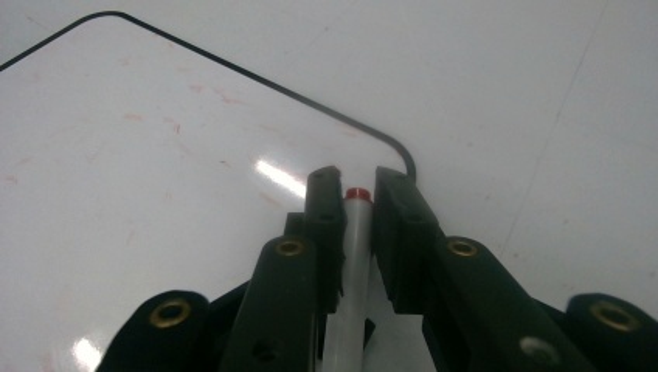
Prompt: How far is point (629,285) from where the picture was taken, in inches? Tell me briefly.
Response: From where the picture was taken, point (629,285) is about 4.3 in away.

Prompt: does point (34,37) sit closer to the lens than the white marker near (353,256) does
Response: no

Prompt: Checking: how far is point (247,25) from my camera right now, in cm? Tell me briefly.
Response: Point (247,25) lies at roughly 18.7 cm from the camera.

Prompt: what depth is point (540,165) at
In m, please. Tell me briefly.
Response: The camera sees point (540,165) at a depth of 0.134 m.

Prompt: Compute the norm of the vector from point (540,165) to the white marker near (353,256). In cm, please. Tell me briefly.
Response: The distance of point (540,165) from the white marker near (353,256) is about 9.2 cm.

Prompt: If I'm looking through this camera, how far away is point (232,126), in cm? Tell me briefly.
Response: Relative to the camera, point (232,126) sits at a depth of 14.5 cm.

